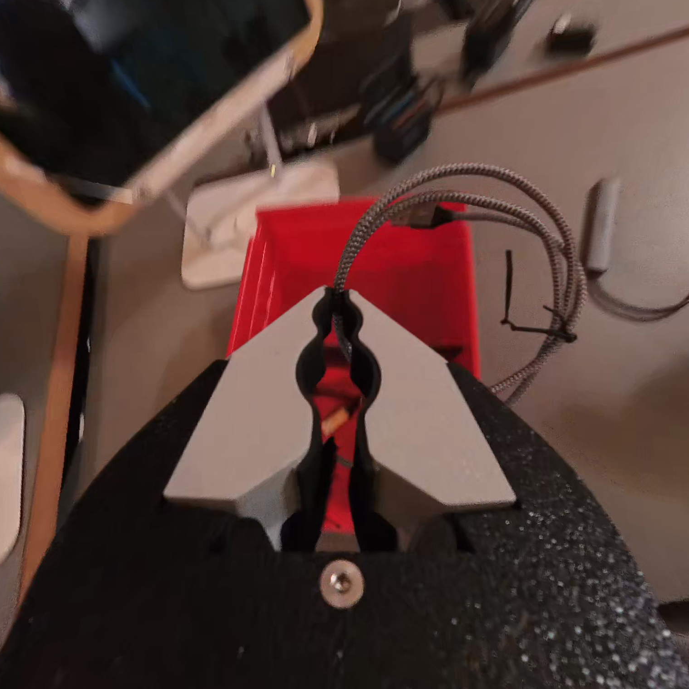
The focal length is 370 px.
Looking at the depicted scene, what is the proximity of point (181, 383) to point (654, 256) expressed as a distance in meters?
0.547

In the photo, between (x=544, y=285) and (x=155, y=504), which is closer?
(x=155, y=504)

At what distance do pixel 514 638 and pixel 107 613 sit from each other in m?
0.051

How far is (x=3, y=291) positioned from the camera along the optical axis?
0.476 m

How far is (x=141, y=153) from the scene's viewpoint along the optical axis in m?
0.319

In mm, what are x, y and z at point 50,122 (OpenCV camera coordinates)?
(-230, -174, 272)

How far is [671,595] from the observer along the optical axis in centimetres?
30.3

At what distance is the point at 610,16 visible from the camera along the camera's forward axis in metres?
0.517

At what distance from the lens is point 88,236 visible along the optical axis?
1.727ft

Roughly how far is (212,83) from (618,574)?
42.1 cm

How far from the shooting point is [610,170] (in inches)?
17.20

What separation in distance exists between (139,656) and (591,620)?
5.8 cm

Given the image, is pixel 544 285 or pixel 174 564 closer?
pixel 174 564

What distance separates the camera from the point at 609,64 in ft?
1.603

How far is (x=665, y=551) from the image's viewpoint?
0.312 meters

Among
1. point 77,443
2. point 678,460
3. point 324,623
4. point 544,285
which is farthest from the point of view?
point 77,443

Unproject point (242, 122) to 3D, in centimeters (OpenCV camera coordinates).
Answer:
(-16.9, -36.6, 58.1)
